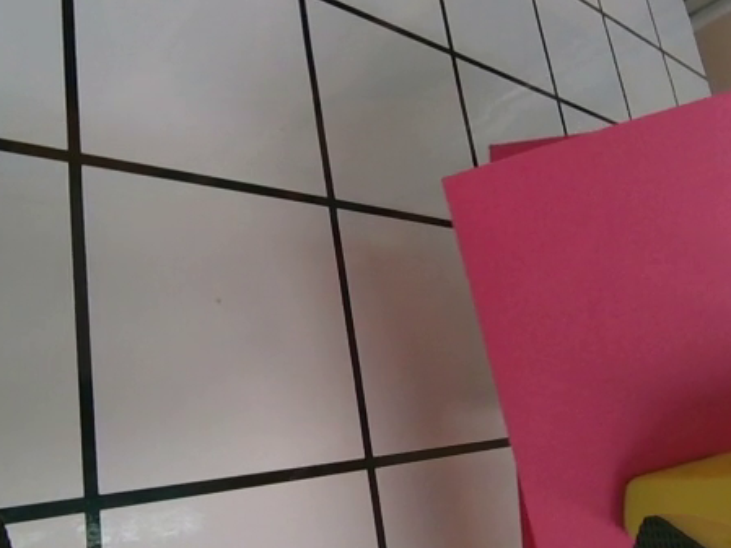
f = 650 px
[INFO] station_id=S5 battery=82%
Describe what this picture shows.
Bright pink sheets lie on a glossy white tiled surface with dark grout lines, with part of a yellow object at the lower right.
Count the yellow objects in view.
There is one yellow object.
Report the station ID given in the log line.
S5
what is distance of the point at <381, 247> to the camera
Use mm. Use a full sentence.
Measured from the camera, the point at <381, 247> is 266 mm away.
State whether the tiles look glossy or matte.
Glossy
